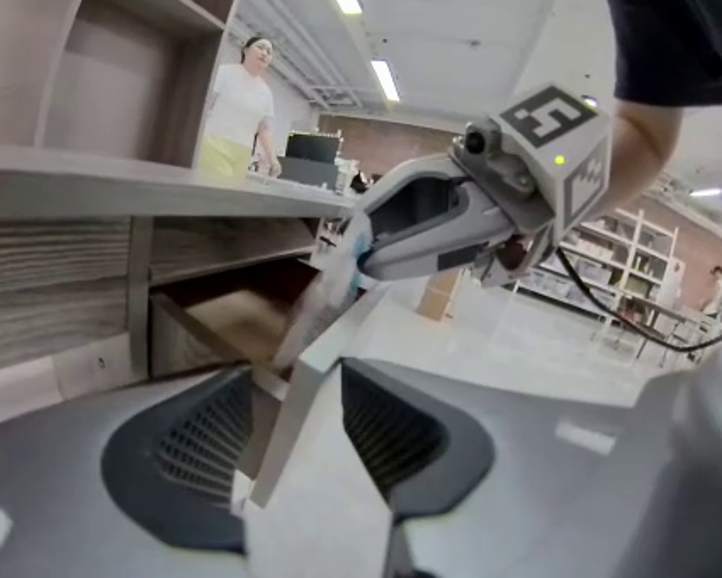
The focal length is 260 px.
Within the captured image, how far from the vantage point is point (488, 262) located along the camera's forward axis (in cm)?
21.6

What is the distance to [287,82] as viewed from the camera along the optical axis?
3513 mm

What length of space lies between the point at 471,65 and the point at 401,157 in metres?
2.098

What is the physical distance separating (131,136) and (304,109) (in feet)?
17.040

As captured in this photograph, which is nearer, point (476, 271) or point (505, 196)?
point (505, 196)

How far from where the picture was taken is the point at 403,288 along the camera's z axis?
2.686 meters

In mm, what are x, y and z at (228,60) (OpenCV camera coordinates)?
(-1668, -3147, 2326)

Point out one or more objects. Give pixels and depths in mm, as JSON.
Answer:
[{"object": "drawer", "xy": [233, 325], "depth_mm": 207}]

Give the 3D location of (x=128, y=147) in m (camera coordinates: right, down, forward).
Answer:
(-0.414, -0.250, 0.292)

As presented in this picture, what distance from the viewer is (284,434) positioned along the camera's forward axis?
120mm

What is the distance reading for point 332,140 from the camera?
7.293 ft

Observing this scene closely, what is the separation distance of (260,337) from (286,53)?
448.9 cm

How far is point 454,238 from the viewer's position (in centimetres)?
15.5

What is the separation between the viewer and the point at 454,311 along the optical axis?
249.1 cm

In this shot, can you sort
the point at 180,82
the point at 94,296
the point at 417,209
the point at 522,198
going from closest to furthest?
the point at 94,296 → the point at 522,198 → the point at 417,209 → the point at 180,82

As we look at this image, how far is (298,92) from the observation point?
3854mm

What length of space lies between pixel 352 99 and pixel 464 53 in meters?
2.429

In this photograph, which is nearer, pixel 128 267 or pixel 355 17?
pixel 128 267
